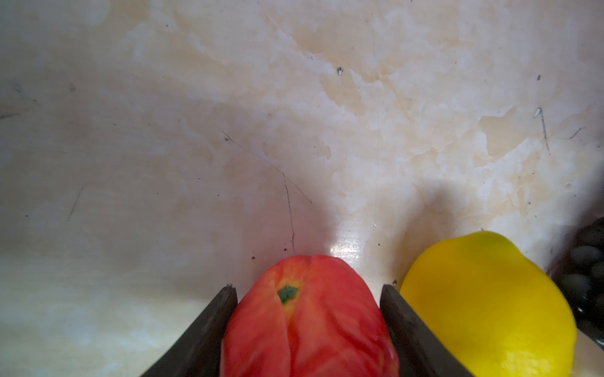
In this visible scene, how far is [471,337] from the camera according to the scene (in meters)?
0.09

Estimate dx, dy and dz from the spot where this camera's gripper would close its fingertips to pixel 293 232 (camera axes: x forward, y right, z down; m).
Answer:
(0.021, -0.006, -0.024)

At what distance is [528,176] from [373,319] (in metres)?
0.16

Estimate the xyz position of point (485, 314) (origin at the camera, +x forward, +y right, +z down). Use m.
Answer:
(0.087, 0.074, 0.052)

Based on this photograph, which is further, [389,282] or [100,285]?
[389,282]

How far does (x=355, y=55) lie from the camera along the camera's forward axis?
0.358 ft

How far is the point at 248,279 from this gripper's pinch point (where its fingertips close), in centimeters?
3.6

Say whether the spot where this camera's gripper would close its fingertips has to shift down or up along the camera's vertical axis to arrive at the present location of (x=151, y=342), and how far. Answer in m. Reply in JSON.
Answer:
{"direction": "down", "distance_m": 0.027}

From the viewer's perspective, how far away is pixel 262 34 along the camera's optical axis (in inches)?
3.86

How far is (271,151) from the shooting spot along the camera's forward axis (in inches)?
4.22

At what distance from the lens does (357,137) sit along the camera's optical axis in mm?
116

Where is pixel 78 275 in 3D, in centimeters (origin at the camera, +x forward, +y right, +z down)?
(9.7, -10.4, 4.1)

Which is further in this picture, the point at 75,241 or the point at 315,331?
the point at 75,241

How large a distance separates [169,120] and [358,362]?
113 mm

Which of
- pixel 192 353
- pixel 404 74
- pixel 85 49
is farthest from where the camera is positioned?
pixel 404 74

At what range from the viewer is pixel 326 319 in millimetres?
71

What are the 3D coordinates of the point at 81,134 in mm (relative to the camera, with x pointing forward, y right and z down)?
(89, -94, -18)

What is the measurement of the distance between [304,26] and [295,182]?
0.07 m

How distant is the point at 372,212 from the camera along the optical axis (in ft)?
0.41

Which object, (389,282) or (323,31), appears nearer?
(323,31)

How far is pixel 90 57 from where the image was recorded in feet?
0.28

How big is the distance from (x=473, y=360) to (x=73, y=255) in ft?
0.59

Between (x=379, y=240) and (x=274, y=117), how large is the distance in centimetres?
9.2

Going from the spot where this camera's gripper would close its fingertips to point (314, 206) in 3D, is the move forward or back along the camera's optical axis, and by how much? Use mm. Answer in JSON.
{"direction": "forward", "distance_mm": 22}

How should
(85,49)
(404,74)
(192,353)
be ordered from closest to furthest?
(192,353) < (85,49) < (404,74)

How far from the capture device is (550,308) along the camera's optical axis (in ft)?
0.28

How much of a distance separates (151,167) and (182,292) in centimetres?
6.1
